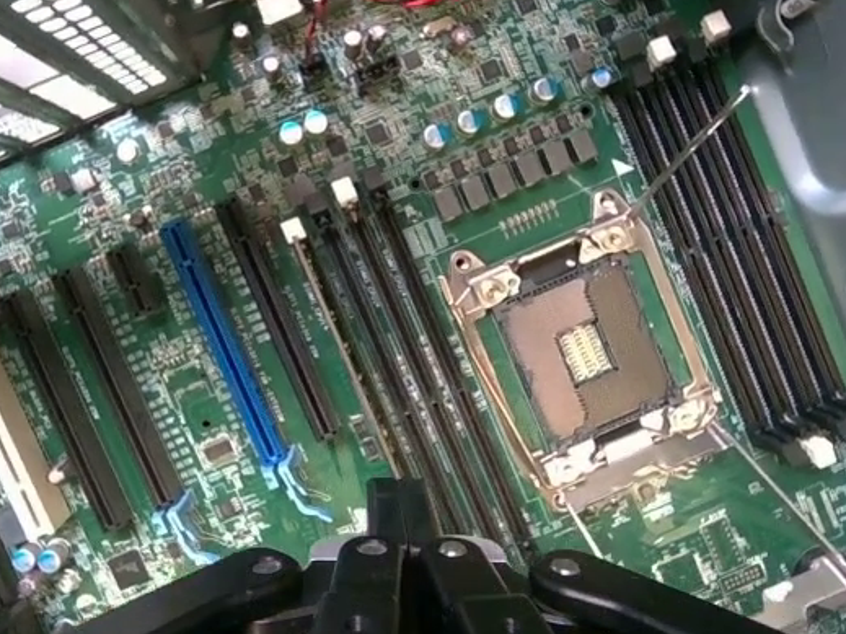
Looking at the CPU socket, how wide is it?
8 cm.
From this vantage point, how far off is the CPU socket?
23 cm.
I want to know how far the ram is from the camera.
23 cm.
